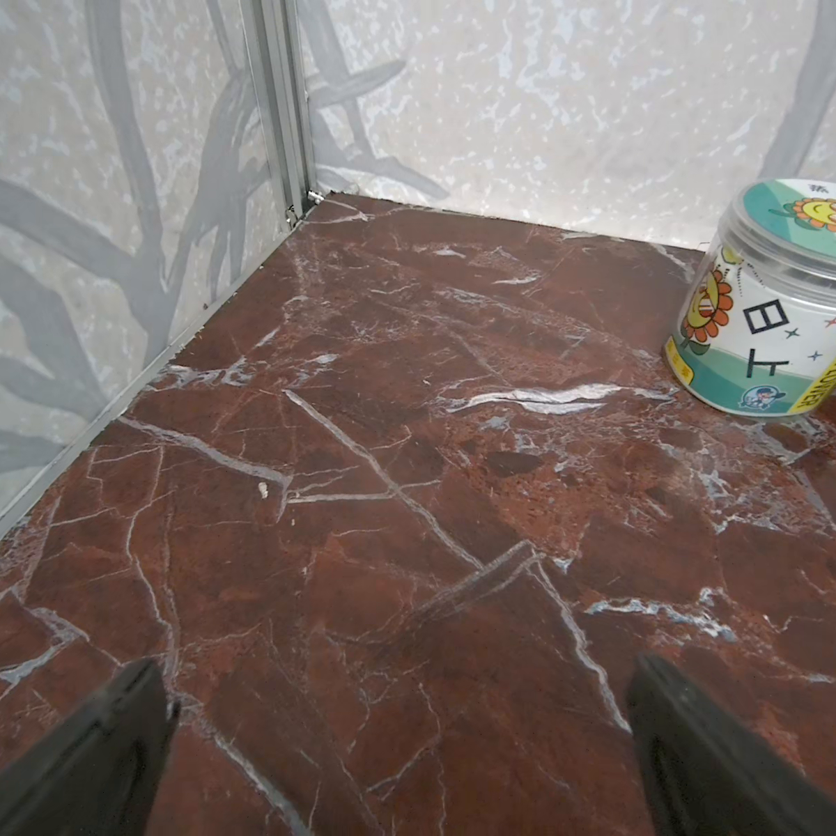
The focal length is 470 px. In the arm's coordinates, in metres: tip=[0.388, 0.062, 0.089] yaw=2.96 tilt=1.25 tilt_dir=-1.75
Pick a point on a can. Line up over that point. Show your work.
Can: pixel (823, 256)
Spot straight below the gripper: (398, 767)
Offset right in the picture: about 0.176 m
Offset up in the picture: about 0.146 m
Picture right, in the arm's axes = (cos(yaw), sin(yaw)) = (cos(2.96), sin(2.96)) = (-0.984, 0.181)
Picture up, in the arm's axes = (-sin(yaw), cos(yaw)) = (-0.181, -0.984)
Move = offset right * picture right + offset up * picture up = 0.176 * (-0.984, 0.181) + 0.146 * (-0.181, -0.984) = (-0.200, -0.112) m
New position = tip + move = (0.388, 0.062) + (-0.200, -0.112) = (0.188, -0.050) m
Length of the move = sqrt((-0.200)^2 + (-0.112)^2) = 0.229 m
Lined up before the move (within 0.02 m)? 0.229 >= 0.02, so no
